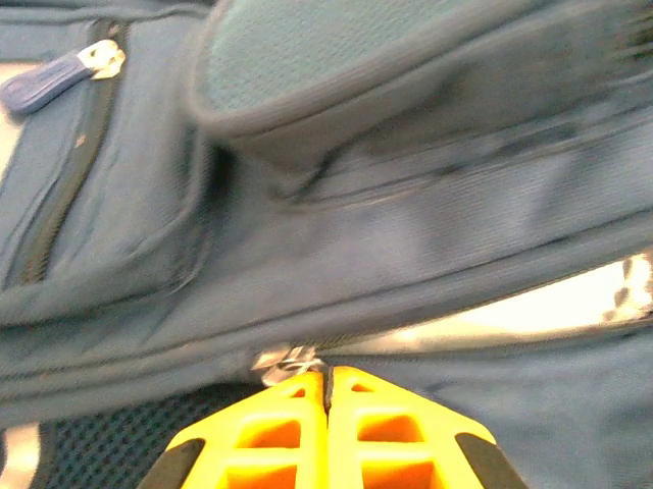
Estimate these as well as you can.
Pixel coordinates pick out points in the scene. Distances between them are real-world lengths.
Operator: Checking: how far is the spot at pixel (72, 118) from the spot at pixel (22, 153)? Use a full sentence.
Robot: The real-world distance between the spot at pixel (72, 118) and the spot at pixel (22, 153) is approximately 1.8 cm.
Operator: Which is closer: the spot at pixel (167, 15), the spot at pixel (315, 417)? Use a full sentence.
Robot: Of the two, the spot at pixel (167, 15) and the spot at pixel (315, 417), the one nearest the camera is the spot at pixel (315, 417).
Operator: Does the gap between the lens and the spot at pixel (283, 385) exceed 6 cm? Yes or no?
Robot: yes
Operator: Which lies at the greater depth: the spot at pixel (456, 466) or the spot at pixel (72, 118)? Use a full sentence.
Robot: Given the spot at pixel (456, 466) and the spot at pixel (72, 118), the farther one from the lens is the spot at pixel (72, 118).
